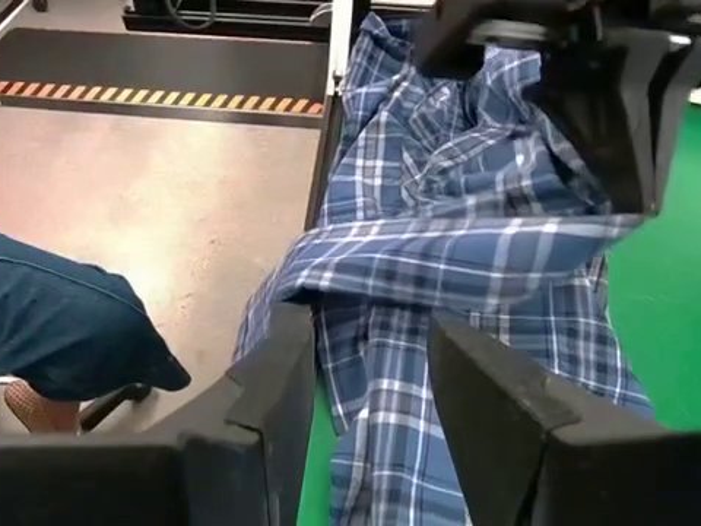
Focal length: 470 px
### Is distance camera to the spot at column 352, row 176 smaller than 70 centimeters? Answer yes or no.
yes

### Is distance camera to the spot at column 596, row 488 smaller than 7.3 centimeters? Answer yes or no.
yes

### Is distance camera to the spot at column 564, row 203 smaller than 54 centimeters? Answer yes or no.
yes

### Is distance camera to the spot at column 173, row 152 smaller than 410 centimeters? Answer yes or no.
yes

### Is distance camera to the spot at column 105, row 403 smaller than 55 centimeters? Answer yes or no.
no

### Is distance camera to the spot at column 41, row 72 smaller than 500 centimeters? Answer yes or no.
yes

